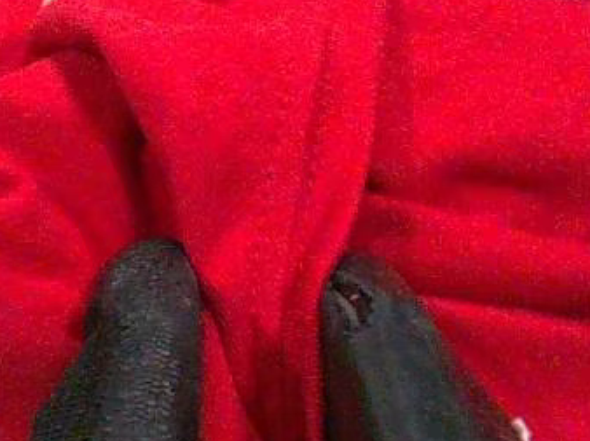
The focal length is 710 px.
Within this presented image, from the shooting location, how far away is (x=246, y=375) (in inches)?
3.15

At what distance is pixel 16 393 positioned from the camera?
8.0 centimetres

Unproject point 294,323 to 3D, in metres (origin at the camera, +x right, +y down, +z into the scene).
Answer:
(0.000, 0.012, 0.081)

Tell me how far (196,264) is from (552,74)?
6.3 centimetres

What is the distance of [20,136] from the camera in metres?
0.101

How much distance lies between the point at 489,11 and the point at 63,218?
0.245 ft

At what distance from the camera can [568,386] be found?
0.096 meters

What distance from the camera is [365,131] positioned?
96 mm

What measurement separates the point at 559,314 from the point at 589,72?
3.8 centimetres

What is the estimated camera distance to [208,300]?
0.273 ft

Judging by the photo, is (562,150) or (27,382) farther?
(562,150)

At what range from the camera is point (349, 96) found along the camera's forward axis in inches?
3.87

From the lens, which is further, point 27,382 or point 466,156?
point 466,156

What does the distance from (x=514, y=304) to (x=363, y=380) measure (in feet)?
0.128

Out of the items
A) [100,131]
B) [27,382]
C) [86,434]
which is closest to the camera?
[86,434]

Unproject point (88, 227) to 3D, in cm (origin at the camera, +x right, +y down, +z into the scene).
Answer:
(-3.0, 0.1, 9.9)

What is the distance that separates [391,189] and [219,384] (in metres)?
0.040

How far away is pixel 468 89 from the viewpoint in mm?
111

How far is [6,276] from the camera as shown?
8.9 cm

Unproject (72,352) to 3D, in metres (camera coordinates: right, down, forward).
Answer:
(-0.027, 0.016, 0.083)

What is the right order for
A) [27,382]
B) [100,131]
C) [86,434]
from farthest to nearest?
1. [100,131]
2. [27,382]
3. [86,434]
